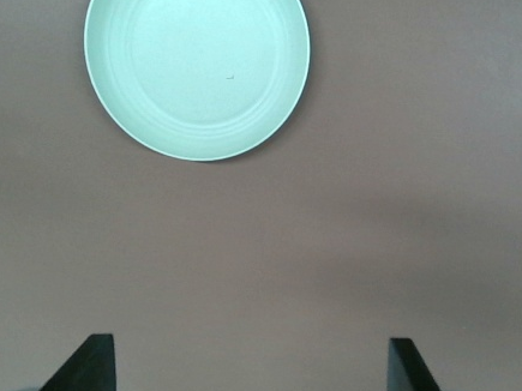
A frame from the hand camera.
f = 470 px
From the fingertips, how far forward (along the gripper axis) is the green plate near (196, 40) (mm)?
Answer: ~341 millimeters
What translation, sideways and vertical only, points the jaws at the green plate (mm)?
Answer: 80 millimeters to the left and 164 millimeters up
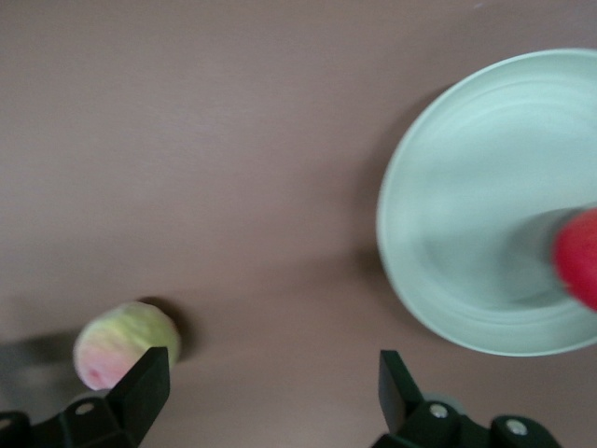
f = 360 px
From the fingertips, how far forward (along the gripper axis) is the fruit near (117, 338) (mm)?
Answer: ~114 millimeters
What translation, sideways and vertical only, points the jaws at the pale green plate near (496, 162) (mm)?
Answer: 162 millimeters to the right and 94 millimeters up
